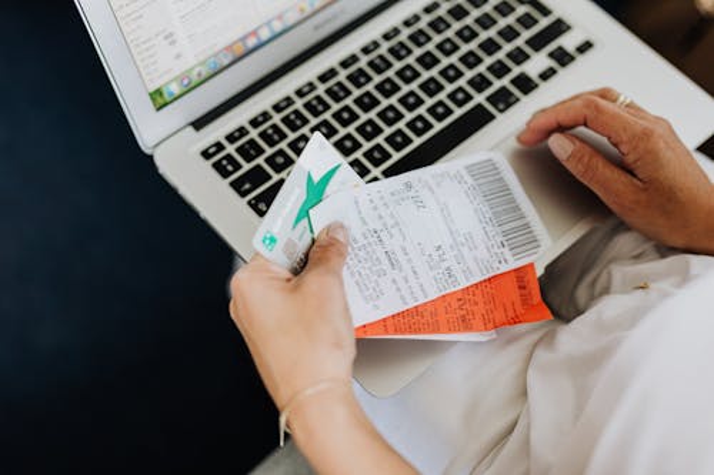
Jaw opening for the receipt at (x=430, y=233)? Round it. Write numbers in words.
Eight centimetres

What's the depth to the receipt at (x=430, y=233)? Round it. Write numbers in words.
Seventy-four centimetres

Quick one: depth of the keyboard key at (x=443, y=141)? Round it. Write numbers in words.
Seventy-nine centimetres

